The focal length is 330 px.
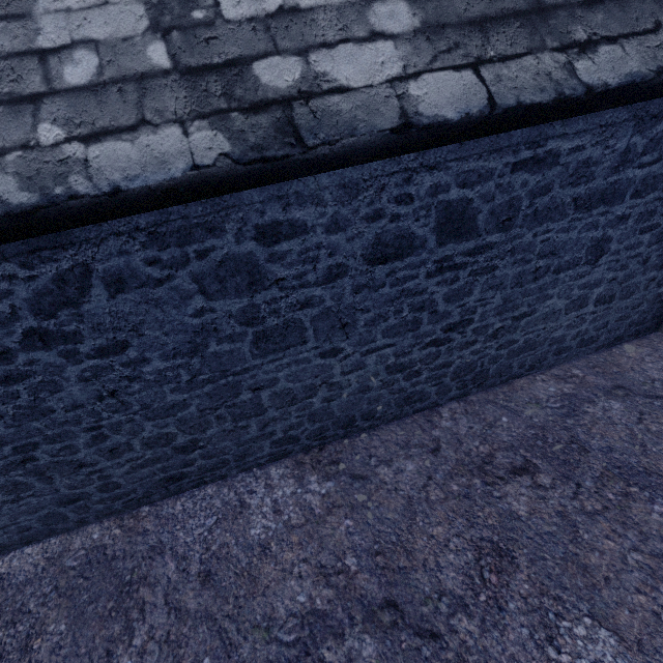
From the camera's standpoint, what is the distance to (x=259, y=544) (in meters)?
2.94

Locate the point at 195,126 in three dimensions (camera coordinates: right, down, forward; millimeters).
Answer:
(-760, -1142, 1850)

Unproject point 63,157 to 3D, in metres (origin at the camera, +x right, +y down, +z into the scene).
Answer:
(-1.41, -0.91, 1.75)

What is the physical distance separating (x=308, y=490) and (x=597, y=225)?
3679 millimetres

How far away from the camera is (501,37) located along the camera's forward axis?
2186 millimetres

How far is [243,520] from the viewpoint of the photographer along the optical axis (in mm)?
3129

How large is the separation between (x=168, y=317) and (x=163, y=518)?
2185 millimetres

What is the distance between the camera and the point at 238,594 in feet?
8.74

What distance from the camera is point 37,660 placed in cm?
252

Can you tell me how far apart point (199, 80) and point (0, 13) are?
120 cm

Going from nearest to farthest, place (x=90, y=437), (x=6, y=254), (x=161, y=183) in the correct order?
1. (x=161, y=183)
2. (x=6, y=254)
3. (x=90, y=437)

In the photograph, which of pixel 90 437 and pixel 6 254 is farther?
pixel 90 437

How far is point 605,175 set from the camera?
2.75 metres

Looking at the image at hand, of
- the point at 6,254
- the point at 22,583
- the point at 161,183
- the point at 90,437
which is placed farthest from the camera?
the point at 22,583

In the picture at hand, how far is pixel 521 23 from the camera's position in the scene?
2.23m

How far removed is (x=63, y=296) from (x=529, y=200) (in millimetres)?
3466

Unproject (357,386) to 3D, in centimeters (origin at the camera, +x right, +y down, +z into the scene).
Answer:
(26, 55, 331)

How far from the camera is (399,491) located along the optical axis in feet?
10.3

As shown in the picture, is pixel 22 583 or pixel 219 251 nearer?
pixel 219 251

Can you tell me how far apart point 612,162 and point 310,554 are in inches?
162

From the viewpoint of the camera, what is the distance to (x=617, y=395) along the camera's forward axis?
3.61 meters

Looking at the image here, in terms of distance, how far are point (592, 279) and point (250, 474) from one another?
4.08 meters

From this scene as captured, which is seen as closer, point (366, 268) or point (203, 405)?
point (366, 268)
